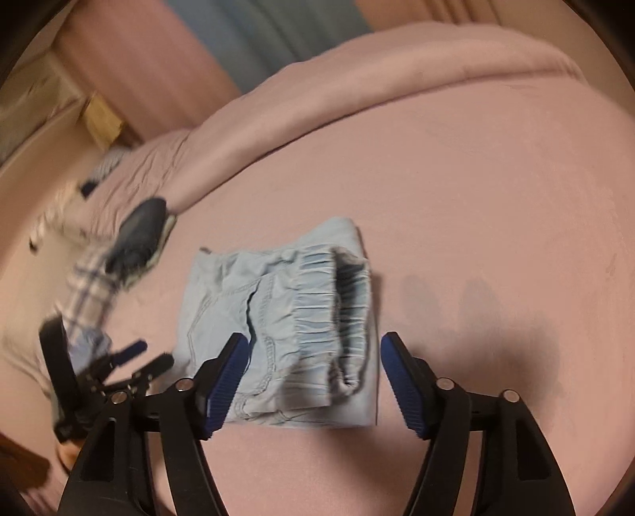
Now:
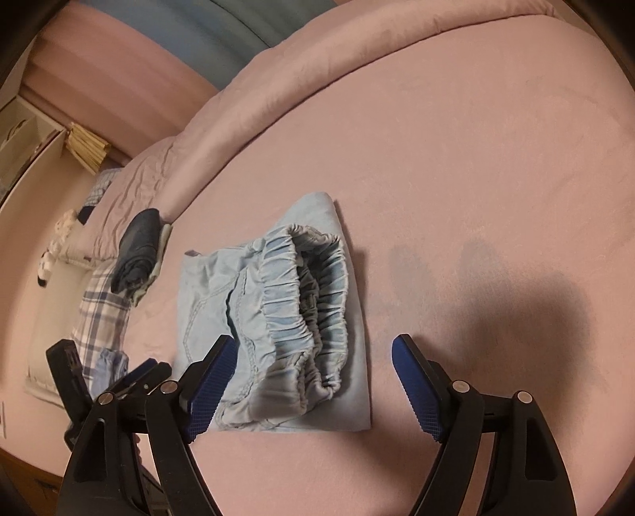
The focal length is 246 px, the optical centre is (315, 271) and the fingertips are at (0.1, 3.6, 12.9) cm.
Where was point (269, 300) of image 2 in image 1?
[302, 305]
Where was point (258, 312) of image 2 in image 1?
[287, 315]
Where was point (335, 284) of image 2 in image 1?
[357, 300]
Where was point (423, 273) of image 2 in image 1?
[430, 300]
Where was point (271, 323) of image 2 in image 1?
[301, 326]
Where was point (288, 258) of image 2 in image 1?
[327, 272]
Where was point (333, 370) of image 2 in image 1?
[352, 371]
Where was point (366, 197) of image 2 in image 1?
[385, 228]
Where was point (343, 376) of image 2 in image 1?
[361, 377]
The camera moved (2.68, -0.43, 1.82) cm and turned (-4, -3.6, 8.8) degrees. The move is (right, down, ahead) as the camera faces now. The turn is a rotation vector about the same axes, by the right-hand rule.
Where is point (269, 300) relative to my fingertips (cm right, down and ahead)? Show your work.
Same point in image 1: (302, 305)
Lens distortion: small
Without the rotation = (302, 305) rotated by (4, 3.6, -8.8) degrees = (321, 288)
Disparity in x = 321 - 269 = 52 px
Pixels from centre = 321 - 315 = 6 px
Depth = (focal length * move right - pixels from centre * move ahead) / disparity = (246 * 2.68 - 6 * 1.82) / 52 = (659.28 - 10.92) / 52 = 648.36 / 52 = 12.5 cm
Right of the camera = (x - centre x) * depth / focal length = (269 - 315) * 12.5 / 246 = -2.3 cm
Down from the camera = (y - centre y) * depth / focal length = (300 - 271) * 12.5 / 246 = 1.5 cm
From the fingertips = (right, down, depth) - fingertips = (-2.3, 1.5, 12.5) - (0.1, 3.6, 12.9) = (-2.4, -2.1, -0.4) cm
Between the fingers? no
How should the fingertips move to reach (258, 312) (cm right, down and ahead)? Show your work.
Same point in image 1: (287, 315)
Lens distortion: small
Without the rotation = (287, 315) rotated by (4, 3.6, -8.8) degrees = (308, 300)
Disparity in x = 308 - 258 = 50 px
Pixels from centre = 308 - 315 = -7 px
Depth = (focal length * move right - pixels from centre * move ahead) / disparity = (246 * 2.68 - (-7) * 1.82) / 50 = (659.28 - (-12.74)) / 50 = 672.02 / 50 = 13.4 cm
Right of the camera = (x - centre x) * depth / focal length = (258 - 315) * 13.4 / 246 = -3.1 cm
Down from the camera = (y - centre y) * depth / focal length = (312 - 271) * 13.4 / 246 = 2.2 cm
From the fingertips = (right, down, depth) - fingertips = (-3.1, 2.2, 13.4) - (0.1, 3.6, 12.9) = (-3.2, -1.4, 0.5) cm
Between the fingers? maybe
